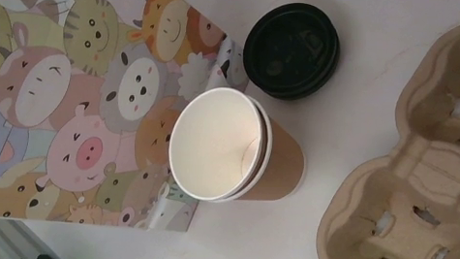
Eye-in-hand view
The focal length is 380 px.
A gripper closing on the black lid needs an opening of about 88 mm.
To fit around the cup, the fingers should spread 109 mm.
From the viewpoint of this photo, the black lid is 369 mm away.
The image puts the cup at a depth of 363 mm.
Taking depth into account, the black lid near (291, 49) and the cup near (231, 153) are 116 mm apart.
